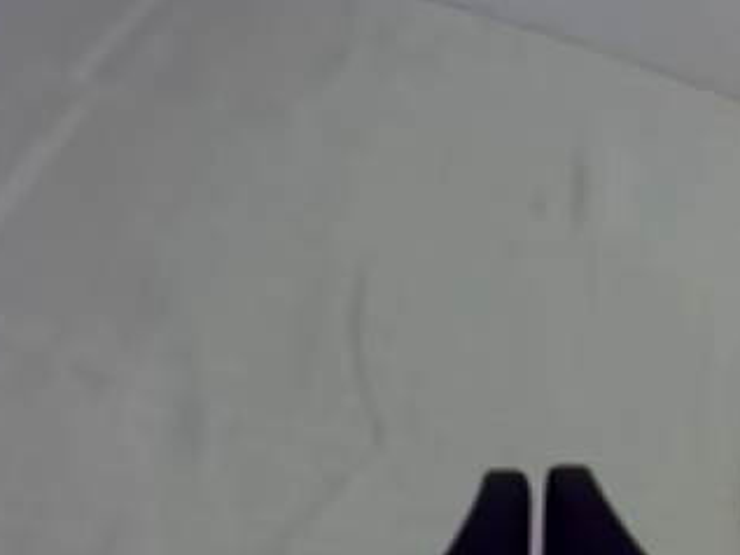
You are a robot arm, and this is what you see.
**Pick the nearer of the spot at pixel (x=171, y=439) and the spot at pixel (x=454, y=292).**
the spot at pixel (x=171, y=439)

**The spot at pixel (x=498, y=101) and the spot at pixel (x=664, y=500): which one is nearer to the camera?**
the spot at pixel (x=664, y=500)

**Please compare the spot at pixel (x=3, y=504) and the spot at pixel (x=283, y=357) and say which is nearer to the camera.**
the spot at pixel (x=3, y=504)

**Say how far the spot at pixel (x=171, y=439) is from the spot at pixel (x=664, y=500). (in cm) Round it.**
20 cm

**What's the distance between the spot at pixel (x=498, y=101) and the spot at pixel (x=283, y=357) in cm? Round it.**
27 cm

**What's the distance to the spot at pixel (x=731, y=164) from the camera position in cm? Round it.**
57 cm

